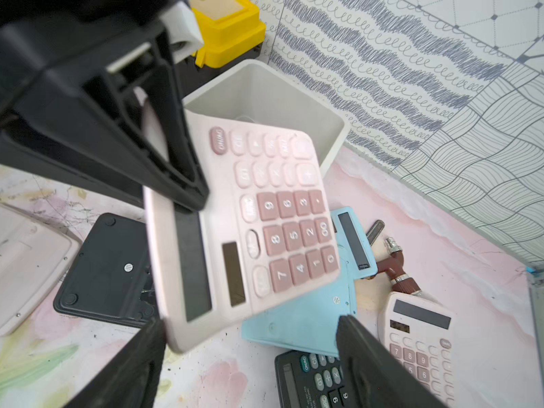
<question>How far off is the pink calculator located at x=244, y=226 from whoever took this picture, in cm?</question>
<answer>13.9</answer>
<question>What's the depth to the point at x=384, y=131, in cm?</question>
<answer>57.5</answer>
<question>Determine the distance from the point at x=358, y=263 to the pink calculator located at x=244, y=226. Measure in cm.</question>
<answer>31.8</answer>
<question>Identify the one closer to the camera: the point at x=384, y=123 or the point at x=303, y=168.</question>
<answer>point at x=303, y=168</answer>
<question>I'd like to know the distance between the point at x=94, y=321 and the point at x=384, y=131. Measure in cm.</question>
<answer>65.2</answer>
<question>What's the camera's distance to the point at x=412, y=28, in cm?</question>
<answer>43.7</answer>
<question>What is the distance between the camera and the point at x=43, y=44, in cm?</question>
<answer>4.5</answer>
